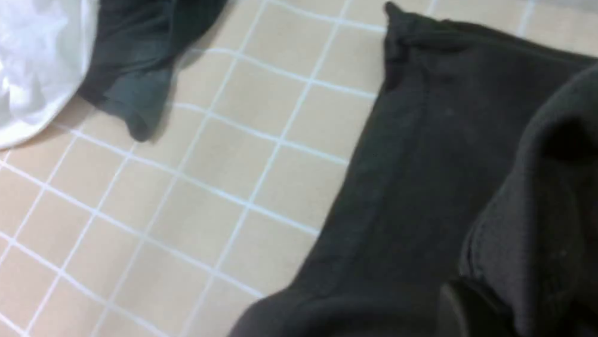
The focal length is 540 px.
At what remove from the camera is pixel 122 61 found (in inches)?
13.78

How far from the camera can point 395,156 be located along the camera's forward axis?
25.3 cm

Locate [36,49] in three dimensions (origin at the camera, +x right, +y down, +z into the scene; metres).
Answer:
(-0.165, -0.075, 0.344)

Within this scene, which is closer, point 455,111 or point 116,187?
point 455,111

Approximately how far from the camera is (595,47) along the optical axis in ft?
0.814

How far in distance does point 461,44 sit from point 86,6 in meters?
0.224

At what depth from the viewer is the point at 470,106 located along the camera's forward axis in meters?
0.251

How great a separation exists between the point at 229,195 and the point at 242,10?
12.0cm

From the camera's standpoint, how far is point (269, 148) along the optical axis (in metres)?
0.296

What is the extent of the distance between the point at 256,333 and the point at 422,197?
94 millimetres

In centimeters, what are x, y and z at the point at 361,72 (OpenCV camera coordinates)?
(3.4, -5.2, 29.4)

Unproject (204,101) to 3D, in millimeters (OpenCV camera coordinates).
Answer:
(-56, -39, 320)

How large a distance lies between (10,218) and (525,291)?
33.9cm

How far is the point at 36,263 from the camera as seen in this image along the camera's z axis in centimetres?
32.6

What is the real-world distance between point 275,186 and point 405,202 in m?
0.074

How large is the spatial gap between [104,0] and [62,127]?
0.292 ft

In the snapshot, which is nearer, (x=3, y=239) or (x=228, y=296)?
(x=228, y=296)

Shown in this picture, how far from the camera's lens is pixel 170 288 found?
284 mm

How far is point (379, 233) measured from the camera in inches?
9.54

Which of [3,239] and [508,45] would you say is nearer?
[508,45]

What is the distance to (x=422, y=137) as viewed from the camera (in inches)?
10.01
